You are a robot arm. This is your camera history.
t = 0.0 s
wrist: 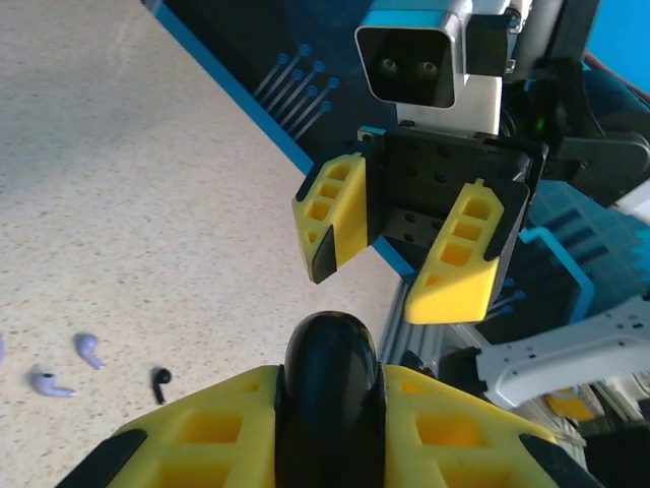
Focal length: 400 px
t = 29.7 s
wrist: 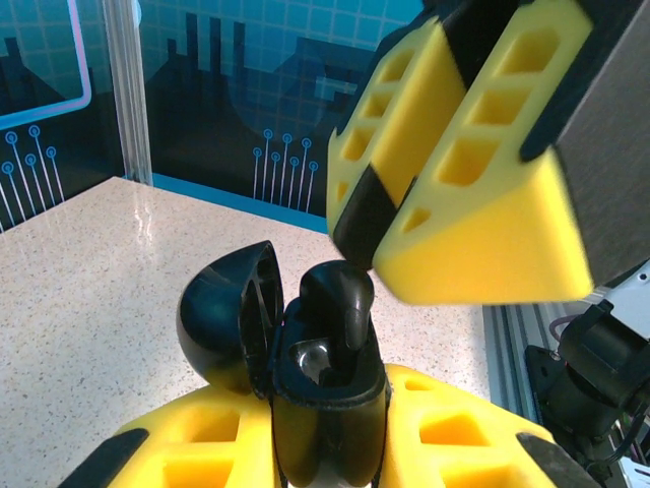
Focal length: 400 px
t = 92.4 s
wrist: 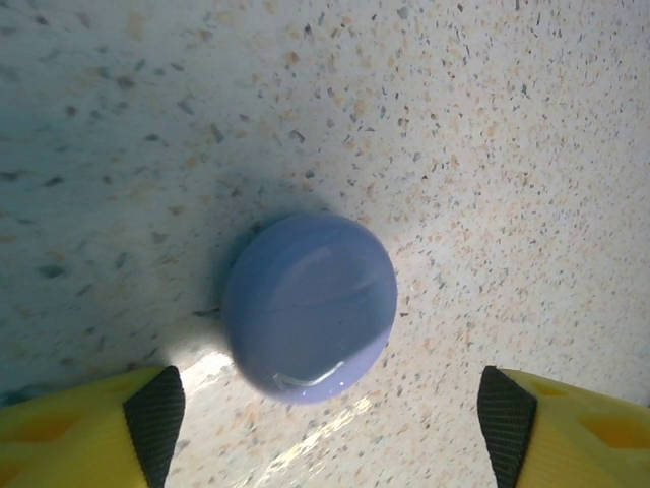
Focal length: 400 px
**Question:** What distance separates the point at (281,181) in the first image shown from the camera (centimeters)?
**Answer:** It's roughly 66.5 centimeters from the lens.

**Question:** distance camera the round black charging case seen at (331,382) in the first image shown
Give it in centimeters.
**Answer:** 7.3 centimeters, roughly.

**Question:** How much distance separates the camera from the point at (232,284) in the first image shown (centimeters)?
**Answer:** 49.0 centimeters from the camera.

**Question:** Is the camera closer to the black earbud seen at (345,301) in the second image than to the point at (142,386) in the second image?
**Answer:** yes

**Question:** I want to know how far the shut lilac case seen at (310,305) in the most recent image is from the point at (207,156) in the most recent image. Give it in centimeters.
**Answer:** roughly 4.2 centimeters

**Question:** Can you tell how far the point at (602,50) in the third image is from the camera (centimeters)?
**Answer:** About 19.3 centimeters from the camera.

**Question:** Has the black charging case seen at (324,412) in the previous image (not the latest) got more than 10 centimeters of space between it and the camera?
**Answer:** no

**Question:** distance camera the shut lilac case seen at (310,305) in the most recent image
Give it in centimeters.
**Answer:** The shut lilac case seen at (310,305) in the most recent image sits about 9.4 centimeters away.

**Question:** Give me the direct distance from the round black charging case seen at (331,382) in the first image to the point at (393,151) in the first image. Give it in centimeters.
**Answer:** About 15.9 centimeters.

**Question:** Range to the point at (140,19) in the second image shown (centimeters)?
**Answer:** About 67.1 centimeters from the camera.

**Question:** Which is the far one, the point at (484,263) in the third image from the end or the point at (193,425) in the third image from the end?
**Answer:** That would be the point at (484,263) in the third image from the end.

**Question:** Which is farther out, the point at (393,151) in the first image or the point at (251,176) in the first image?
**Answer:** The point at (251,176) in the first image is farther.

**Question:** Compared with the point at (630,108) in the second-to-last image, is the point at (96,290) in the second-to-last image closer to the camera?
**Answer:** no

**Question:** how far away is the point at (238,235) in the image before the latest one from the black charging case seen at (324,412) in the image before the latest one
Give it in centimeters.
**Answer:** Approximately 61.4 centimeters.

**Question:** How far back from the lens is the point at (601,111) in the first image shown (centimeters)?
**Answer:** I'd say 23.2 centimeters.

